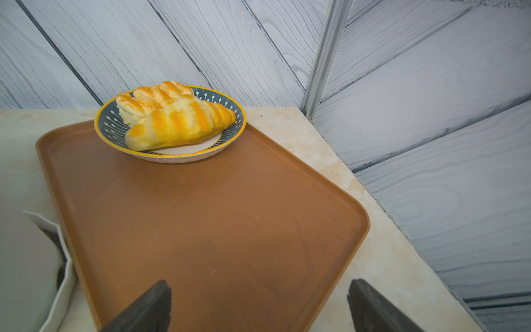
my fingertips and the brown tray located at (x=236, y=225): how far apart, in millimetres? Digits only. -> 114
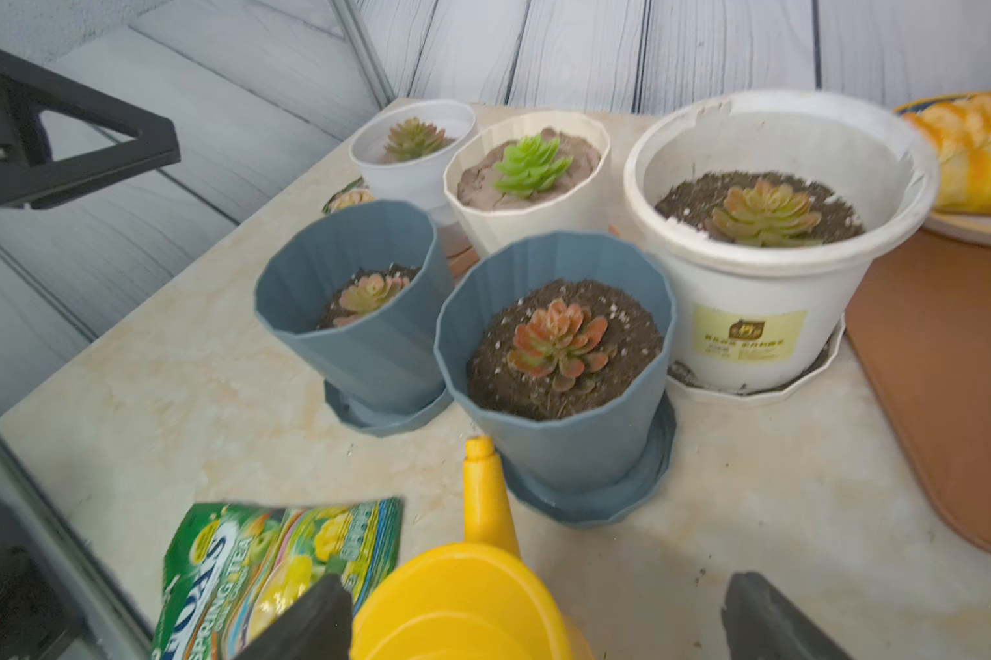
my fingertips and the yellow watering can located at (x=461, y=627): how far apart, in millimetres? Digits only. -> 93
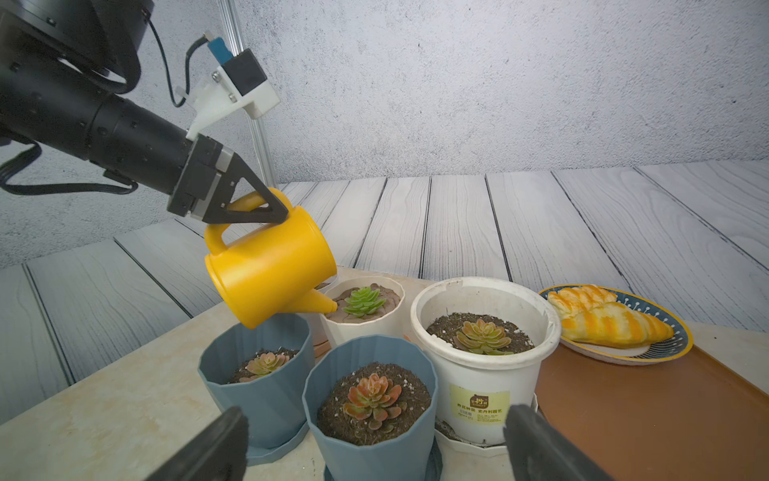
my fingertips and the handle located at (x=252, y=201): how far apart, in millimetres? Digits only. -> 250
